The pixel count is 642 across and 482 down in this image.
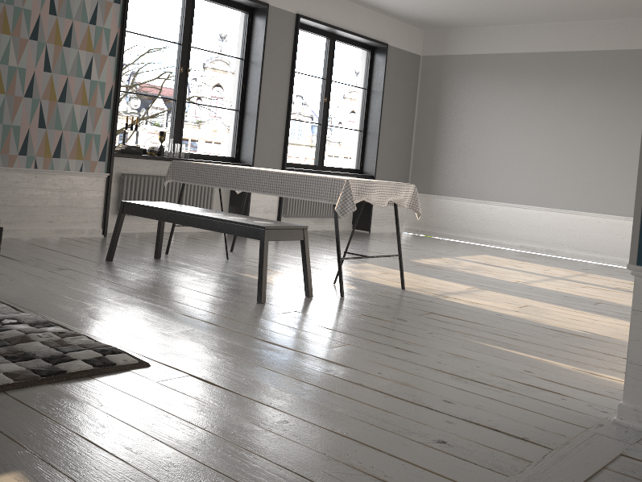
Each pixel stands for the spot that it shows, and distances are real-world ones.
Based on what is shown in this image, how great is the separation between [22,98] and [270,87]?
289 centimetres

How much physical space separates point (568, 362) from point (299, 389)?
152cm

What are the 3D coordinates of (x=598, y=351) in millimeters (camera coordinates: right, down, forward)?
(1488, 593, 3835)

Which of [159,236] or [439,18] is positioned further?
[439,18]

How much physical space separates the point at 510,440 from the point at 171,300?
2.35 m

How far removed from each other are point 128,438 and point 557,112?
7982mm

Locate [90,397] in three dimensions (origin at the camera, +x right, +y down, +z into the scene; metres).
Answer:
(-0.77, 0.52, 2.50)

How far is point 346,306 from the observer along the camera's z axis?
447 cm

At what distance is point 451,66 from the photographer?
996cm

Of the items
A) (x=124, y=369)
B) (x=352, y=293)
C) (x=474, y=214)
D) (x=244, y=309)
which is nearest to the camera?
(x=124, y=369)

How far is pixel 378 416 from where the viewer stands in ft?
8.40

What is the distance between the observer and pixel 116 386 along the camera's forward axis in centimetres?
264

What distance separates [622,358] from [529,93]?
6.13m

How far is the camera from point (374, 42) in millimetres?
9374

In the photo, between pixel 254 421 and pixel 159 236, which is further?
pixel 159 236

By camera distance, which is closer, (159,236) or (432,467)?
(432,467)

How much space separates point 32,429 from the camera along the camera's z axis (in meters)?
2.20

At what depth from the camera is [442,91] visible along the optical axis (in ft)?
33.0

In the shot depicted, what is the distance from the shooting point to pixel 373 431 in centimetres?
240

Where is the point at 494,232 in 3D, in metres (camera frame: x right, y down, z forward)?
(2.36, -0.11, 9.58)

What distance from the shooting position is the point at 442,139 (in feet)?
33.1

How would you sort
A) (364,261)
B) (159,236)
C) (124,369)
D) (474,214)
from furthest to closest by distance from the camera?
1. (474,214)
2. (364,261)
3. (159,236)
4. (124,369)

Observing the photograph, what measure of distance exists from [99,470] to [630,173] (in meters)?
7.85
